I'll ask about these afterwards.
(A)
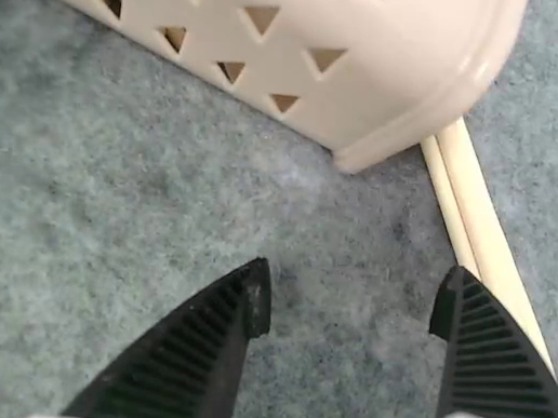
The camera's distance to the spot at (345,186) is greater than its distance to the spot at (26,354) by 3 centimeters.
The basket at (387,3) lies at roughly 9 centimeters from the camera.
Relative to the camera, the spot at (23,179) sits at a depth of 14 centimeters.
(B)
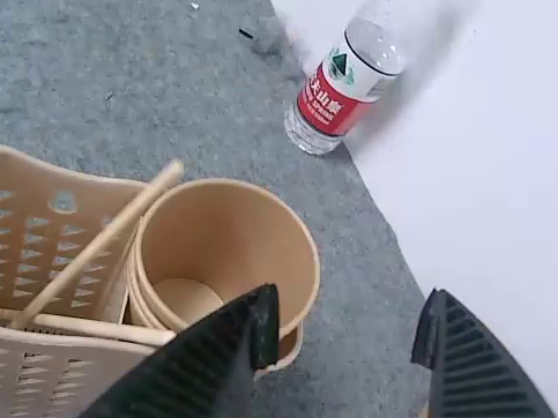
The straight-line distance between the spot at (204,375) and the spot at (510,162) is 41 centimeters.
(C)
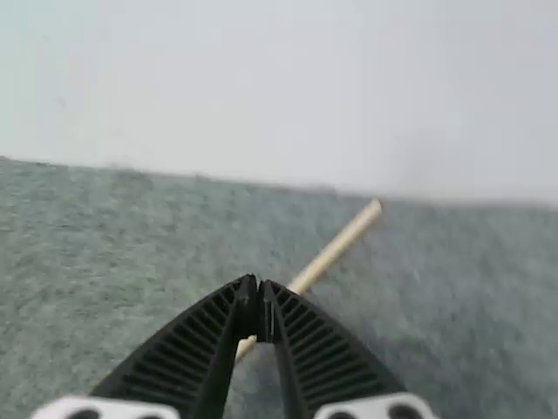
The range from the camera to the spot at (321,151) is 23 centimeters.
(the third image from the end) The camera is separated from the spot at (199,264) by 15 centimeters.
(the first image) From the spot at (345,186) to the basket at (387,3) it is 7 centimeters.
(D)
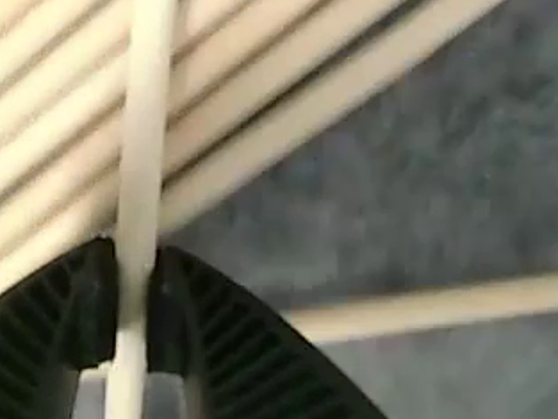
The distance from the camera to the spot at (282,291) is 14 centimeters.
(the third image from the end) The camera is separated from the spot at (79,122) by 45 centimeters.
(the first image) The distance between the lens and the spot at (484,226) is 16 centimeters.
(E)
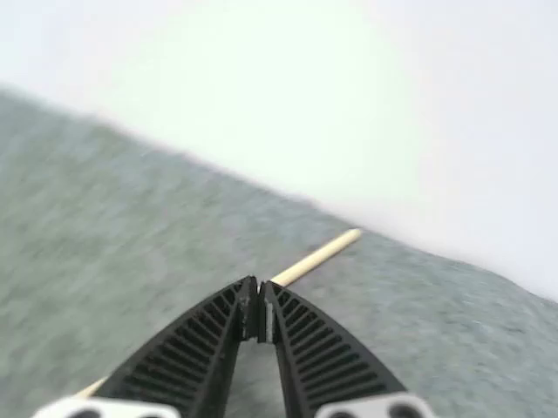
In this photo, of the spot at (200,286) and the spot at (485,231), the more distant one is the spot at (485,231).
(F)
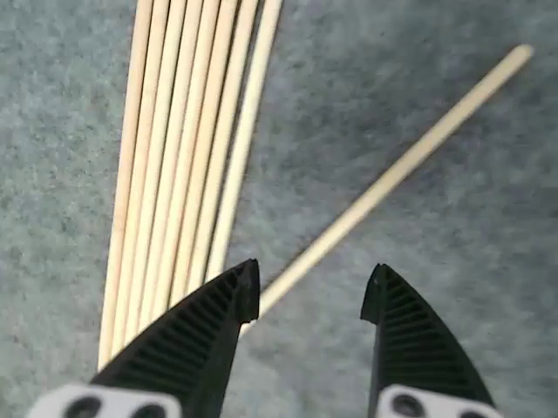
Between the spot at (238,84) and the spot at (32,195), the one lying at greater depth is the spot at (32,195).
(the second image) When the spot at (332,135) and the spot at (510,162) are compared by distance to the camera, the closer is the spot at (510,162).
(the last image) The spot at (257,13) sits 15 centimeters from the camera.
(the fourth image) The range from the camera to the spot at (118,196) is 13 centimeters.
